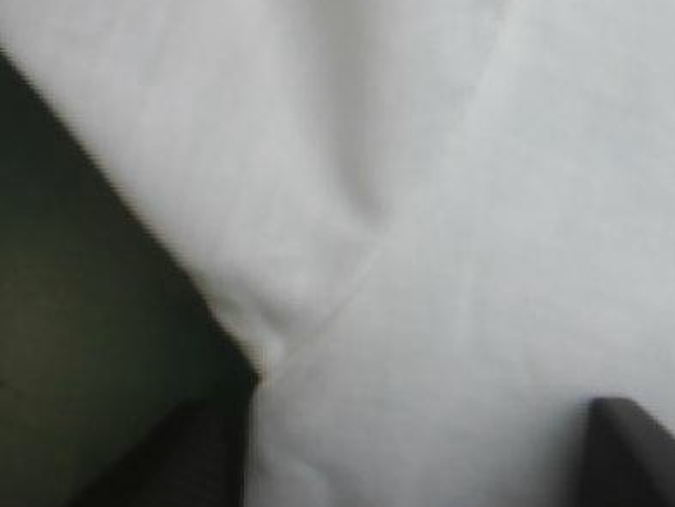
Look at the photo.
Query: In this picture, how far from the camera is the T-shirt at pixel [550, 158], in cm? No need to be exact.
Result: 12
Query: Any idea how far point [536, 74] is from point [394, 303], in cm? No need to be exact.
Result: 4
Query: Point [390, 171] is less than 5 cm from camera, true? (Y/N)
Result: N
